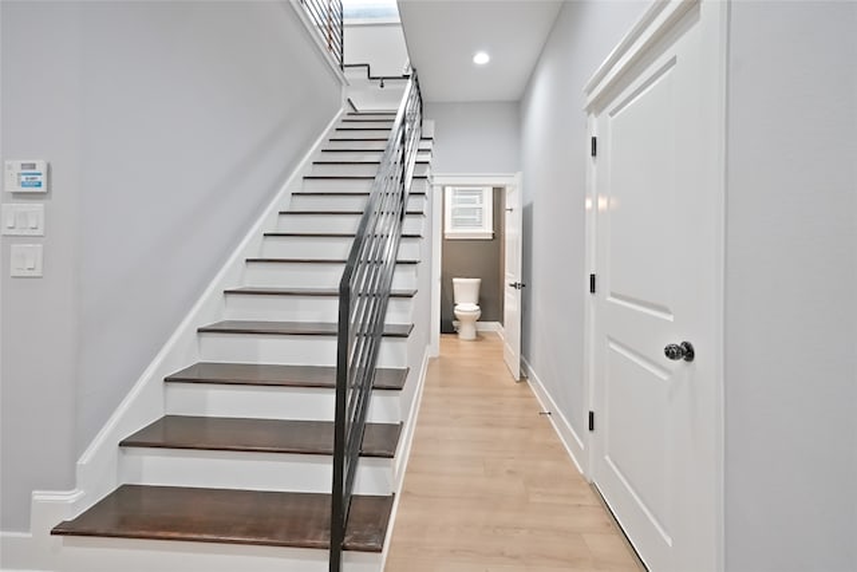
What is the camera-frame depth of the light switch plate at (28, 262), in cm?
152.3
